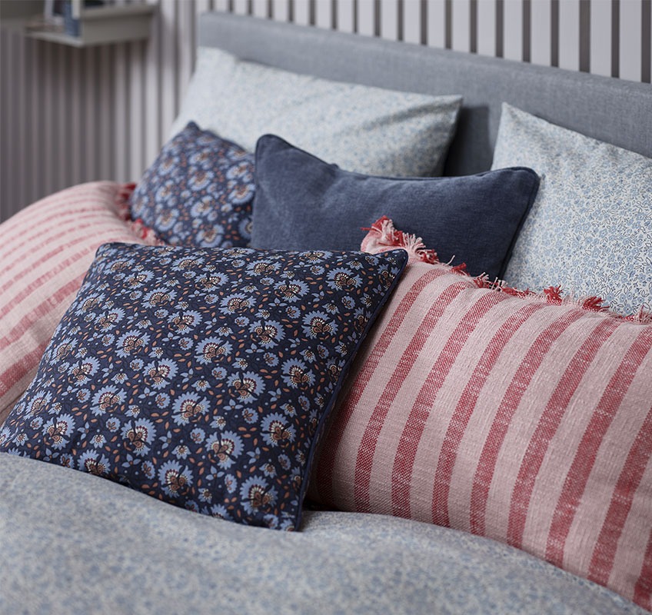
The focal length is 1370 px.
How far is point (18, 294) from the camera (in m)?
2.560
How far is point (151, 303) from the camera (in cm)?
226.3
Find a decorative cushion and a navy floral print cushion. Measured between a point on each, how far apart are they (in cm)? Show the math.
Decorative cushion: at (320, 116), depth ≈ 295.4 cm
Navy floral print cushion: at (197, 191), depth ≈ 288.4 cm
Gap across the image ≈ 30.7 cm
Depth gap = 295.4 - 288.4 = 7.0 cm
Straight-line distance = sqrt(gap across the image^2 + depth gap^2) = sqrt(30.7^2 + 7.0^2) = 31.5 cm
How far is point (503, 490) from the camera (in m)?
2.074
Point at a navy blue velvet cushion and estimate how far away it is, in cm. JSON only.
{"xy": [410, 204], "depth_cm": 253.5}
